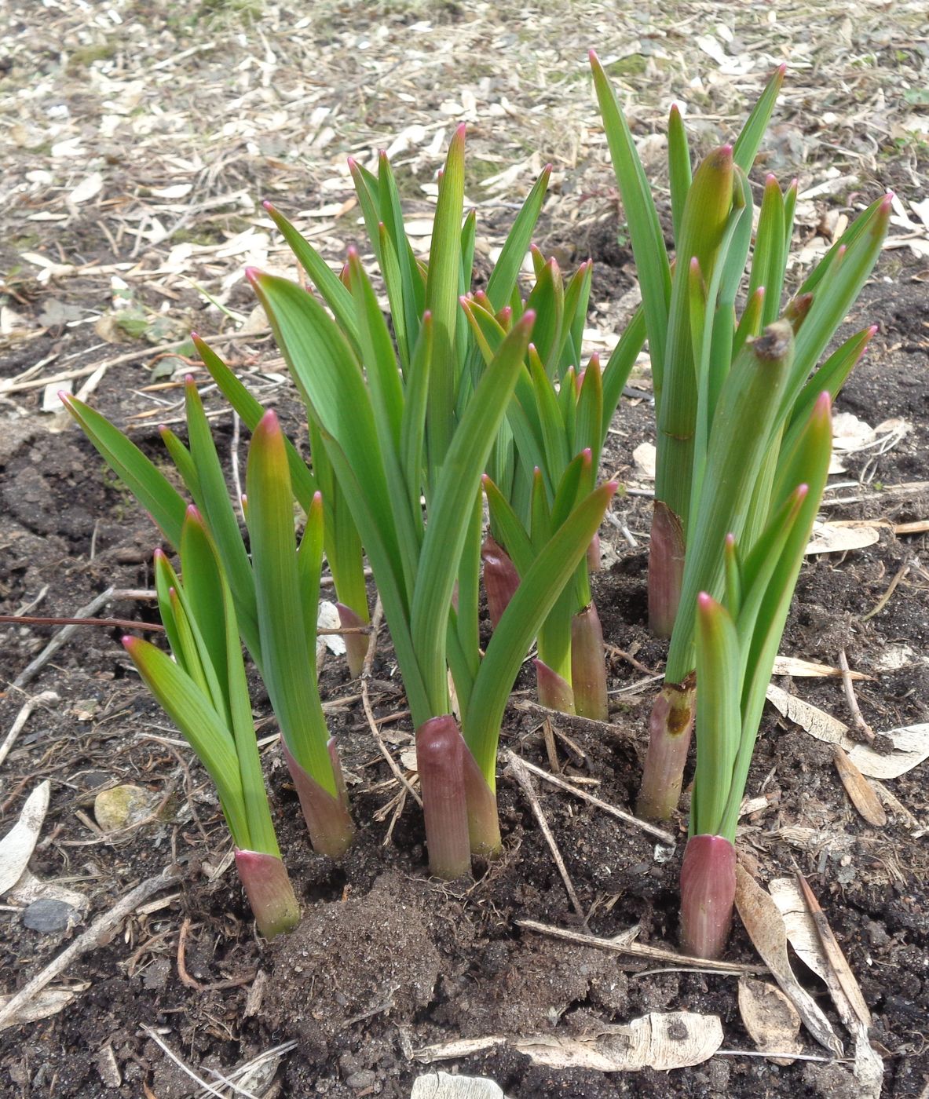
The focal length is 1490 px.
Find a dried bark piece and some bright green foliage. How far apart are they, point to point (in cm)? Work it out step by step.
Dried bark piece: at (632, 1044), depth ≈ 30.0 cm
Bright green foliage: at (750, 629), depth ≈ 26.9 cm
Gap in the image plane ≈ 8.7 cm
Depth gap = 30.0 − 26.9 = 3.1 cm
Total distance = √(gap in the image plane² + depth gap²) = √(8.7² + 3.1²) = 9.2 cm
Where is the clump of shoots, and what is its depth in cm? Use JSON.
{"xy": [722, 373], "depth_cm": 29.7}
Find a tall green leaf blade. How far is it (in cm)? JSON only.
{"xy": [459, 508], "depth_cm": 26.4}
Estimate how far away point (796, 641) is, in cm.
38.9
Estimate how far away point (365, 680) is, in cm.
38.6
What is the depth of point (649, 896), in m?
0.323
